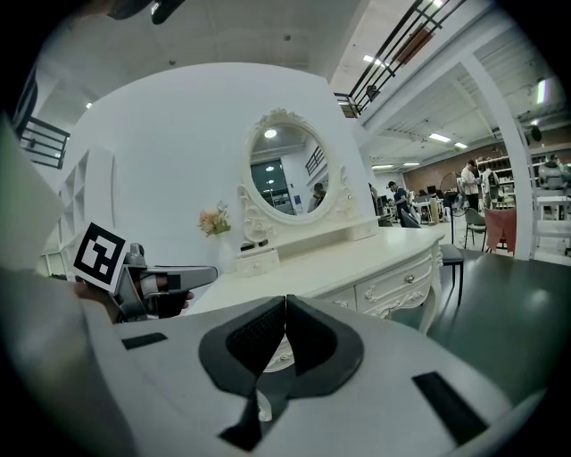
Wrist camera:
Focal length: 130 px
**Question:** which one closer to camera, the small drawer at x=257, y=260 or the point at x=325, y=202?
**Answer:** The small drawer at x=257, y=260.

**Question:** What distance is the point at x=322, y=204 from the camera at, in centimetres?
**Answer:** About 71.0 centimetres.

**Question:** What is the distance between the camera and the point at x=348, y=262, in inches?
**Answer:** About 16.1 inches.

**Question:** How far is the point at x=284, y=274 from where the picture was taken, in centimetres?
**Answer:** About 45.3 centimetres.

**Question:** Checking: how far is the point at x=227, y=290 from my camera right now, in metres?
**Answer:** About 0.416 metres.

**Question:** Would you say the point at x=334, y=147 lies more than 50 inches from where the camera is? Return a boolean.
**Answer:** False

